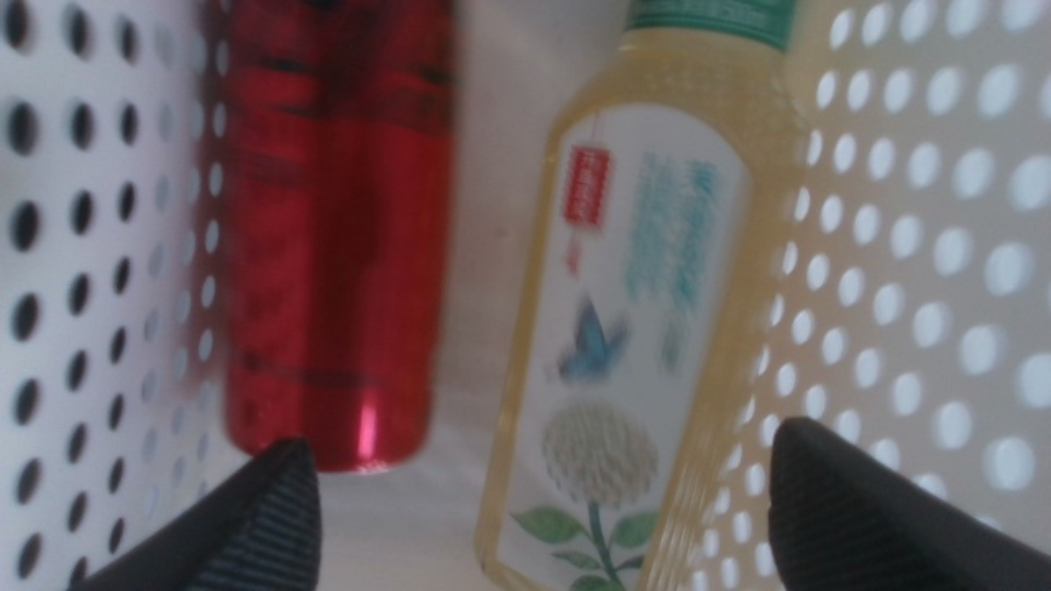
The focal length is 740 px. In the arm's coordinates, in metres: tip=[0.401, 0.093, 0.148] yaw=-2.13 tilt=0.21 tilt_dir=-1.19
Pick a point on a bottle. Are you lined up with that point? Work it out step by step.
Bottle: pixel (677, 142)
Where the gripper would land: (490, 314)
Offset right in the picture: about 0.041 m
Offset up in the picture: about 0.054 m
Picture right, in the arm's axes = (cos(yaw), sin(yaw)) = (cos(-2.13), sin(-2.13)) = (-0.531, -0.848)
Picture up, in the arm's axes = (-sin(yaw), cos(yaw)) = (0.848, -0.531)
Move = offset right * picture right + offset up * picture up = 0.041 * (-0.531, -0.848) + 0.054 * (0.848, -0.531) = (0.024, -0.063) m
Target = tip + move = (0.401, 0.093) + (0.024, -0.063) = (0.425, 0.030) m
Distance to move = sqrt(0.024^2 + (-0.063)^2) = 0.067 m
Lined up (within 0.02 m)? 0.067 >= 0.02, so no
